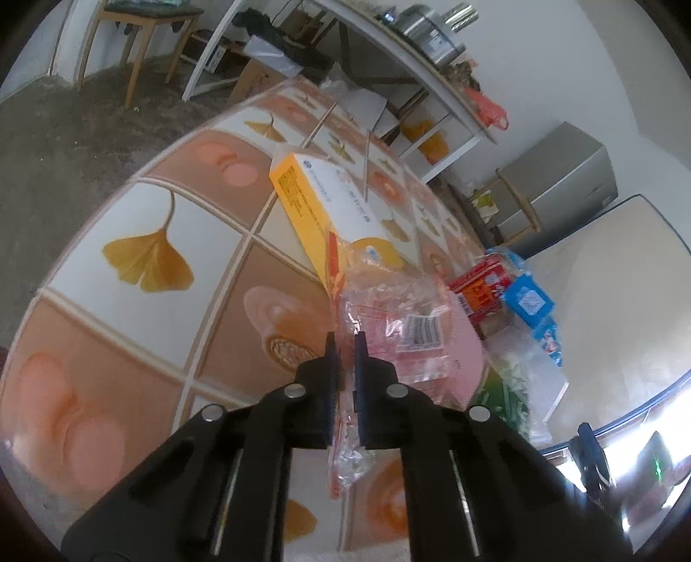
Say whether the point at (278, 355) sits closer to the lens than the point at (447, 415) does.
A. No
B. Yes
A.
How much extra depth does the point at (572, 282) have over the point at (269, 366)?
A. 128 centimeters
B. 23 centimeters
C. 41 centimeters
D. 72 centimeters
A.
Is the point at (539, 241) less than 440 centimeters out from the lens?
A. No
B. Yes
B.
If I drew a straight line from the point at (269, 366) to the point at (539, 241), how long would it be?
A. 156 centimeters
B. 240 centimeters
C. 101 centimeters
B.
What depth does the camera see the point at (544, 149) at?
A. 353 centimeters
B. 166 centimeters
B.
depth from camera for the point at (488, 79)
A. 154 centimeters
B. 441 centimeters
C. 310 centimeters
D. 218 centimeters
A.
